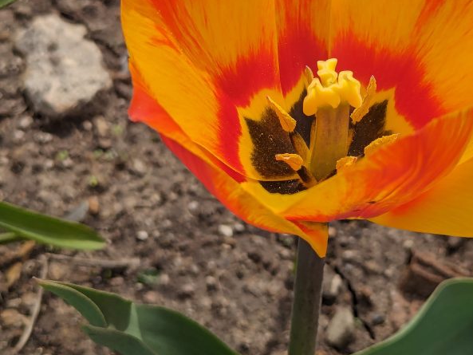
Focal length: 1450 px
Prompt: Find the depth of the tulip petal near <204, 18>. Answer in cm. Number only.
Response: 30.2

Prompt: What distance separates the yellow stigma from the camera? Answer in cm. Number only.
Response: 30.6

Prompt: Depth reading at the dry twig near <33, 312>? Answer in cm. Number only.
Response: 39.6

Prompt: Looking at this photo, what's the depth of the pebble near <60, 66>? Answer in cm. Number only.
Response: 44.6

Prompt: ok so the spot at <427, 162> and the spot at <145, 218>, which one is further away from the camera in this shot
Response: spot at <145, 218>

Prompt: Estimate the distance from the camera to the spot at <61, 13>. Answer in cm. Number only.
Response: 46.3

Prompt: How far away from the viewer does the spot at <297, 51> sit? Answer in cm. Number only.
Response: 33.1

